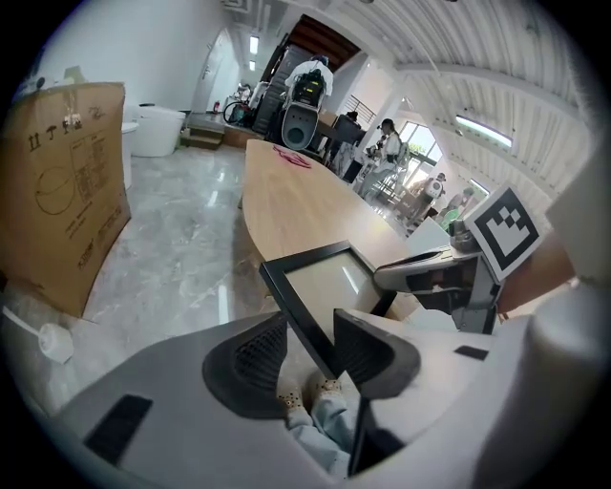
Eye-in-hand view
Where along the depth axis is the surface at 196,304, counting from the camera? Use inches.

16.7 in

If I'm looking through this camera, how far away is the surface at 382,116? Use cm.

214.2 cm

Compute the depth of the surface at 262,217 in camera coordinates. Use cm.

19.7 cm

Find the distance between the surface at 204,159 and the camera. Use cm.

121.3 cm

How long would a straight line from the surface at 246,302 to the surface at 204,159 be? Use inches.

61.1 in

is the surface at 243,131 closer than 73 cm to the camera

no

